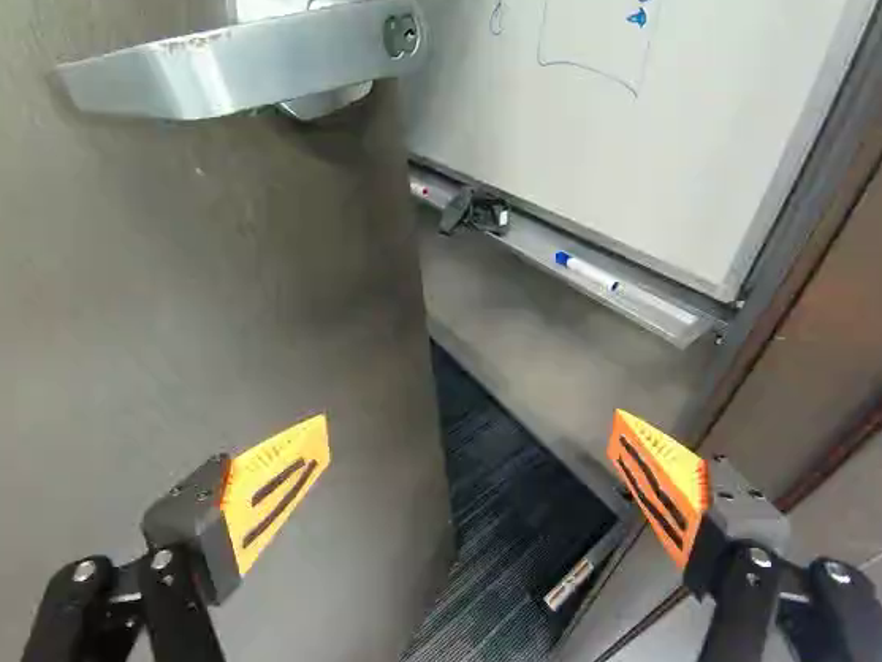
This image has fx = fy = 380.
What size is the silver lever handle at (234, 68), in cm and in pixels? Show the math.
Physical size ≈ 14.6 cm
Edge pixels: (75, 103), (423, 28)
Size in pixels = √((423 − 75)² + (103 − 28)²) = 356 px
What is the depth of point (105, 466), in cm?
18.8
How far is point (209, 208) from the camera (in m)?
0.194
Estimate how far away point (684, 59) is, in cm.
41.6
